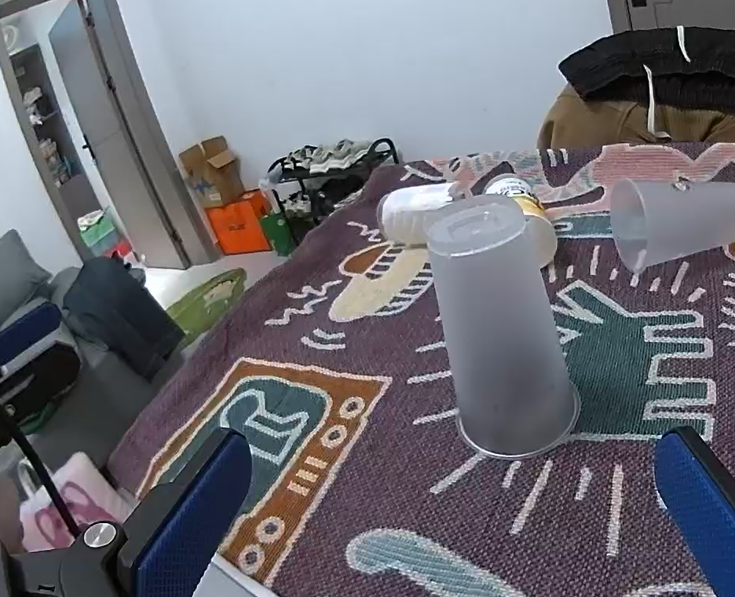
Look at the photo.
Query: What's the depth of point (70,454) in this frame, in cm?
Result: 132.0 cm
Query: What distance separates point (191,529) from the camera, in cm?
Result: 8.5 cm
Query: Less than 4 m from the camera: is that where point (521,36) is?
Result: yes
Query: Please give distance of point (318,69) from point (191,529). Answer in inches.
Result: 90.2 in
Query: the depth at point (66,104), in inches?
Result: 117.2 in
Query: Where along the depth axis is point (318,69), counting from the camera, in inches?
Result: 81.8 in
